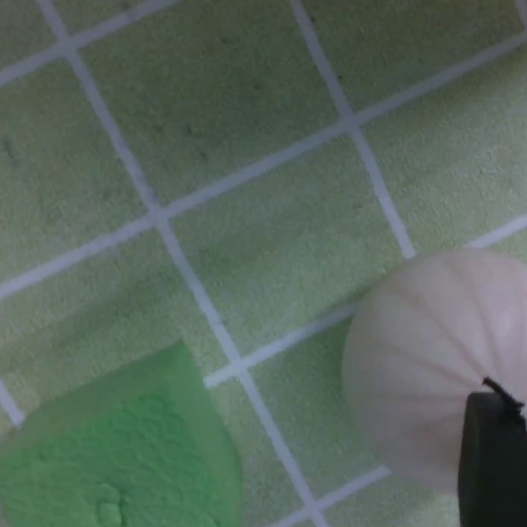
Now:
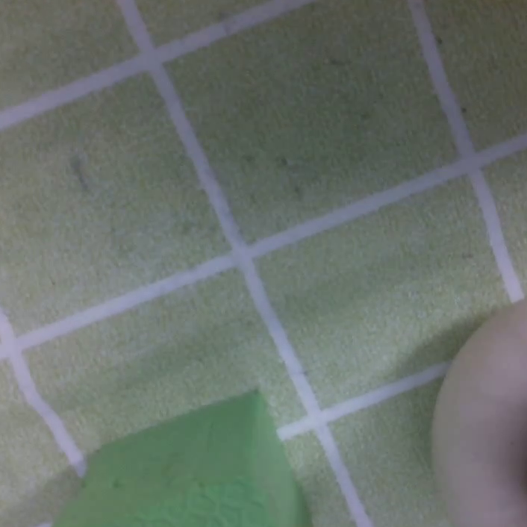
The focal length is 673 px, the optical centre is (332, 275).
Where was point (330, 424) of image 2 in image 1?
[250, 369]
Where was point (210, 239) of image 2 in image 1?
[129, 204]
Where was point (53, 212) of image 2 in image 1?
out of view
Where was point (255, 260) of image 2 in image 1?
[170, 219]
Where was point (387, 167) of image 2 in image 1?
[279, 131]
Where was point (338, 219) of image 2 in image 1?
[241, 179]
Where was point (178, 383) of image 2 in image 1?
[109, 337]
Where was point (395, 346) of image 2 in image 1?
[303, 290]
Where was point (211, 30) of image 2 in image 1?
[117, 22]
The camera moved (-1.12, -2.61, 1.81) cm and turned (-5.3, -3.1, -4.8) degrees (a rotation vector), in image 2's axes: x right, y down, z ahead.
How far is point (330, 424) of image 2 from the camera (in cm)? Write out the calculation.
In image 1: (250, 369)
Lens distortion: small
Corrected for the turn = (250, 369) rotated by (5.3, 3.1, 4.8) degrees = (282, 300)
Disparity in y = 300 - 424 = -124 px
Pixels from centre = 300 - 275 = 25 px
Depth = (focal length * move down - pixels from centre * move ahead) / disparity = (673 * (-2.61) - 25 * 1.81) / (-124) = (-1756.53 - 45.25) / (-124) = -1801.78 / (-124) = 14.5 cm
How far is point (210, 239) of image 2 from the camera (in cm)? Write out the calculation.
In image 1: (129, 204)
Lens distortion: small
Corrected for the turn = (129, 204) rotated by (5.3, 3.1, 4.8) degrees = (175, 126)
Disparity in y = 126 - 239 = -113 px
Pixels from centre = 126 - 275 = -149 px
Depth = (focal length * move down - pixels from centre * move ahead) / disparity = (673 * (-2.61) - (-149) * 1.81) / (-113) = (-1756.53 - (-269.69)) / (-113) = -1486.84 / (-113) = 13.2 cm
